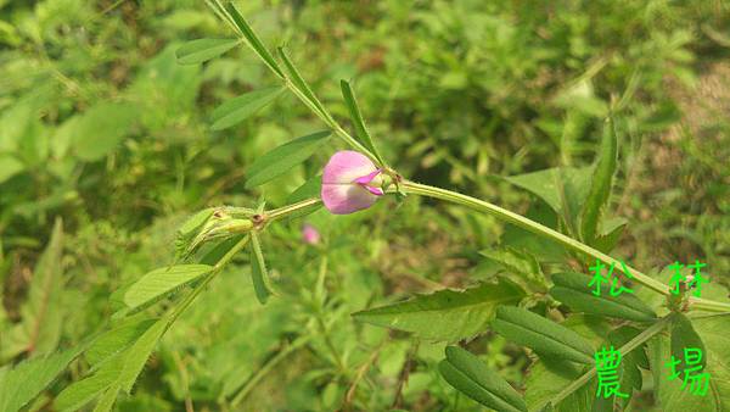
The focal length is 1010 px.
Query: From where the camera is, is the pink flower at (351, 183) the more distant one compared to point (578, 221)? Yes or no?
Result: No
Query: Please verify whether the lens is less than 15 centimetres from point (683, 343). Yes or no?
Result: No
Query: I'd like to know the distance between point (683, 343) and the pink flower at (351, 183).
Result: About 83 millimetres
